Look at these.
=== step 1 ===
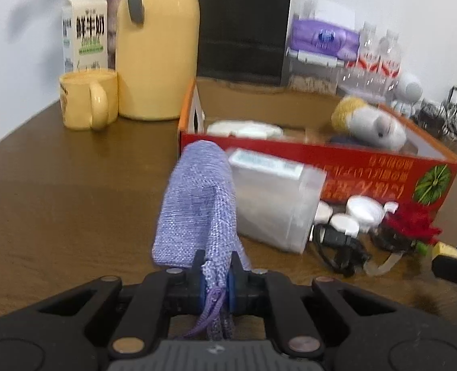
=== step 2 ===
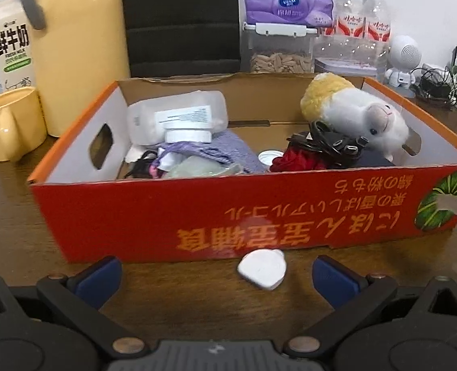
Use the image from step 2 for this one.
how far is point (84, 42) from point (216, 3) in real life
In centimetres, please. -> 21.5 cm
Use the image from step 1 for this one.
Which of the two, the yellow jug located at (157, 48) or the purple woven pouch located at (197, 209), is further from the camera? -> the yellow jug
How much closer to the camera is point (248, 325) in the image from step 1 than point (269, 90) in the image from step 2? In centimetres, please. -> 18.4 cm
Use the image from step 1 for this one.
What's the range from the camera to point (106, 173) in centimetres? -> 31.5 cm
